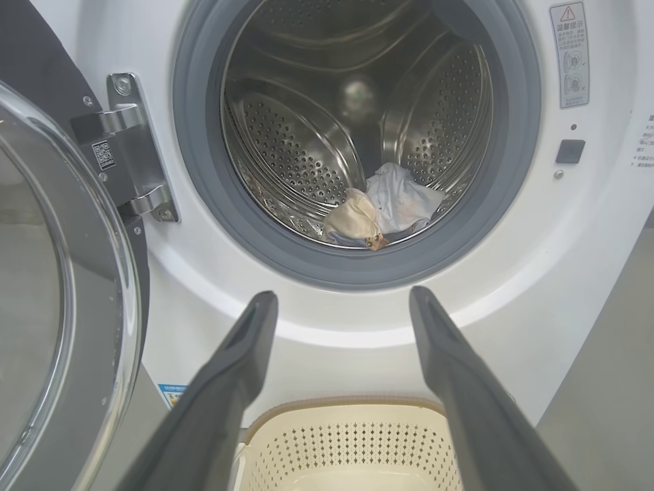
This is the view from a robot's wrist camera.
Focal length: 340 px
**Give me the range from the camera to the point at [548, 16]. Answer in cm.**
~22.8 cm.

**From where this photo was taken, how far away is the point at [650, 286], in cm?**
~77.8 cm.

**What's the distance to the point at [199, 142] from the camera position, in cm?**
~30.5 cm.

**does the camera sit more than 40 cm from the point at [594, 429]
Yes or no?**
Yes.

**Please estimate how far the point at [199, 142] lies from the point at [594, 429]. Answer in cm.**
~69.1 cm.

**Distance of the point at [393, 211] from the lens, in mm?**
~424 mm.

